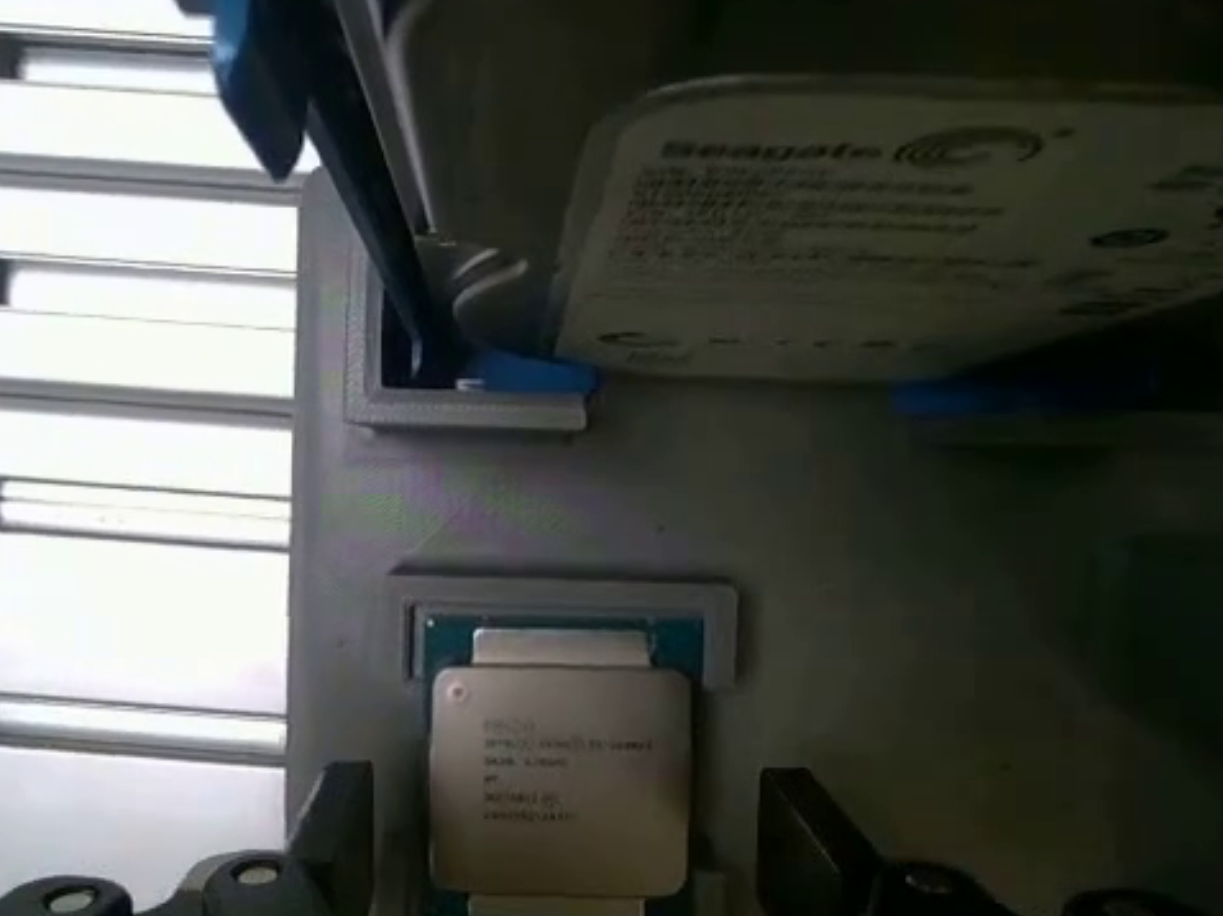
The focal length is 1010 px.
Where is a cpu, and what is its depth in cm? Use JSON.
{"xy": [561, 776], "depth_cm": 16.2}
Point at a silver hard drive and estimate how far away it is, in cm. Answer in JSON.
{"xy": [942, 226], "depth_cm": 7.6}
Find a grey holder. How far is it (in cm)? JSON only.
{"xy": [553, 594], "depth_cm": 16.5}
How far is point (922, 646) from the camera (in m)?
0.173
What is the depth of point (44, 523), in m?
0.186
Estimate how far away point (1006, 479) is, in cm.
17.2
